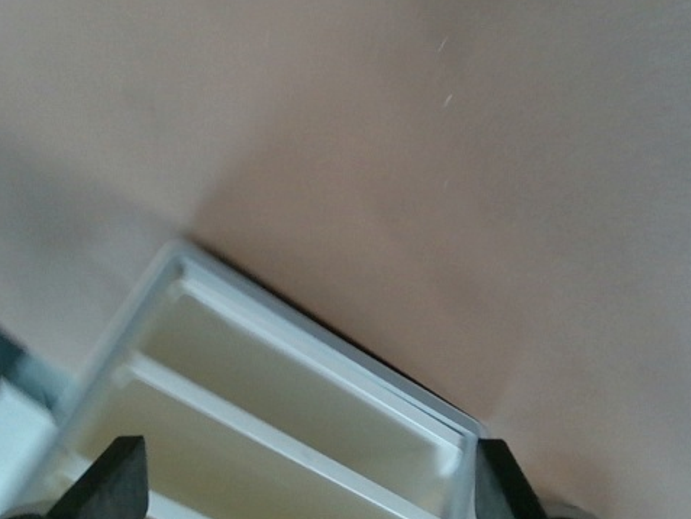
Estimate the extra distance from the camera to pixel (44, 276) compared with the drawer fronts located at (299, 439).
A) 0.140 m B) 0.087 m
A)
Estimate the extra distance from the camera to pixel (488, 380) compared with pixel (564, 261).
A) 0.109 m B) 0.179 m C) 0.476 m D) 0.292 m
A)
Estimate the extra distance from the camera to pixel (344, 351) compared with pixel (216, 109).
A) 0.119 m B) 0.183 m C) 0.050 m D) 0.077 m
A)
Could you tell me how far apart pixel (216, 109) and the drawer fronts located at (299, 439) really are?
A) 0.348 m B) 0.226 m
B)
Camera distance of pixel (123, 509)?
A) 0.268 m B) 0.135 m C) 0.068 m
B)
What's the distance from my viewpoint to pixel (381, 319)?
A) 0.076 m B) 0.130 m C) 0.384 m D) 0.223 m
C)
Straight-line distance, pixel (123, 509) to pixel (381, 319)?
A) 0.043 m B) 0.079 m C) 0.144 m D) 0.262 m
D)
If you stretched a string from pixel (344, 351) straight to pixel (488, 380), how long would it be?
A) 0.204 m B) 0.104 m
B)
